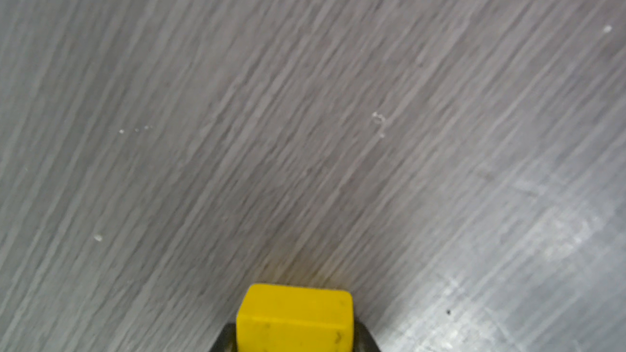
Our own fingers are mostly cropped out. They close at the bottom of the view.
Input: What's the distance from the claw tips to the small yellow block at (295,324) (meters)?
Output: 0.019 m
